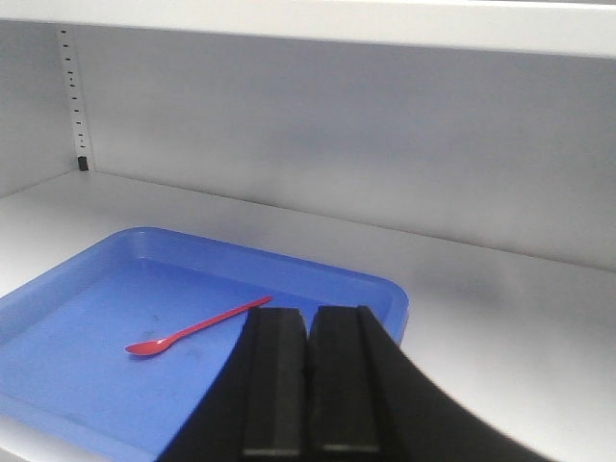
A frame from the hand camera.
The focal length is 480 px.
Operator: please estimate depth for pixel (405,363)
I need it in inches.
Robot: Approximately 3.5 inches.
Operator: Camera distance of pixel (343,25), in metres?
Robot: 0.215 metres.
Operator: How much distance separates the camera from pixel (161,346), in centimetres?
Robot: Its depth is about 39.8 centimetres.
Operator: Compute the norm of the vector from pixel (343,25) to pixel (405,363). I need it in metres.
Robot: Best guess: 0.168 metres.
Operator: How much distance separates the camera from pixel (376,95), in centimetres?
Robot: The depth is 58.5 centimetres.
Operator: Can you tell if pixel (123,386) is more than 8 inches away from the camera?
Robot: Yep
